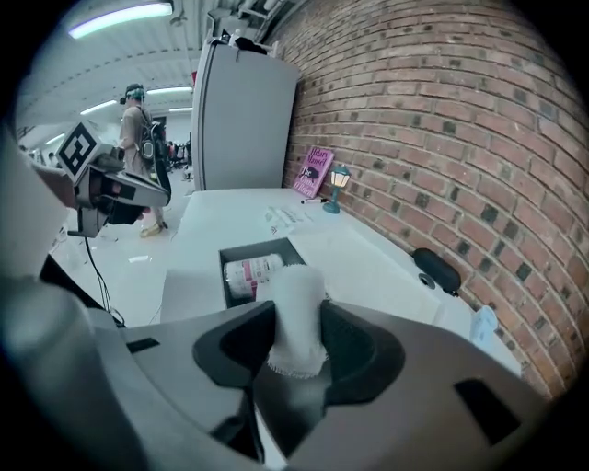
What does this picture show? A gripper works over a white table beside a brick wall, with a grey box, a pink book and a small lantern on the table, and a person standing in the background.
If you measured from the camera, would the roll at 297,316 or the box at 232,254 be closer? the roll
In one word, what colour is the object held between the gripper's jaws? White
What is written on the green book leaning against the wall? The book is pink, not green.
